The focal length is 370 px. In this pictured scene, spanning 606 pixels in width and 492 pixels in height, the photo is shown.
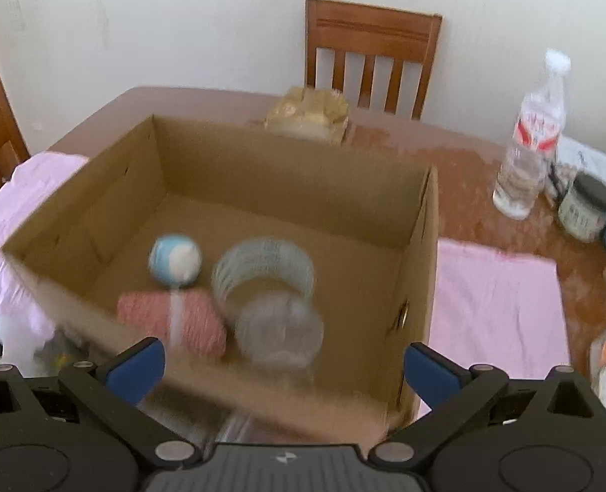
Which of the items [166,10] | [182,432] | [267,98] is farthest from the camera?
[166,10]

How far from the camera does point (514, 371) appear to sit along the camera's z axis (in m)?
0.278

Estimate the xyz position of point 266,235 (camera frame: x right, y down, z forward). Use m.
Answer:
(-0.037, -0.011, 0.377)

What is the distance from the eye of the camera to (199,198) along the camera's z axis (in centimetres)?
40.7

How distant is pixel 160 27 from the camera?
105.6 cm

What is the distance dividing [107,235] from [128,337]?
188mm

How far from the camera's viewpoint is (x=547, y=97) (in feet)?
1.072

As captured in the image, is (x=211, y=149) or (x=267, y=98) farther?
(x=267, y=98)

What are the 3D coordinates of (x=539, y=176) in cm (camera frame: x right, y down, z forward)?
(29.1, -8.7, 38.7)

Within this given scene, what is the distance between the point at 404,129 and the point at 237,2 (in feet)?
2.532

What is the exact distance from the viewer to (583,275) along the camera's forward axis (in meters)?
0.369

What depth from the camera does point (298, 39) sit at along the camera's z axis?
101.3cm

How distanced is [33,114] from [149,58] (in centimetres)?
85.5

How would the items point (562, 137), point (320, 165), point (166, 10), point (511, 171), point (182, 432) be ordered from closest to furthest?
point (182, 432) < point (320, 165) < point (511, 171) < point (562, 137) < point (166, 10)

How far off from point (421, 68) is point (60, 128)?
1601 millimetres

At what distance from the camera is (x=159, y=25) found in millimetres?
1049

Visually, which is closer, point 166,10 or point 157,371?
point 157,371

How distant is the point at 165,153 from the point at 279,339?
26.9 cm

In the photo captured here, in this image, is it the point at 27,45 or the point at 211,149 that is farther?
the point at 27,45

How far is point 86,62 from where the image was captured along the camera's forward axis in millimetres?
1196

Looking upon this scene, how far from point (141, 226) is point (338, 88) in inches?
33.00

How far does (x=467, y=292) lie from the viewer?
1.112ft

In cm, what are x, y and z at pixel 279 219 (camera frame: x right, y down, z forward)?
(-2.5, -2.8, 39.1)
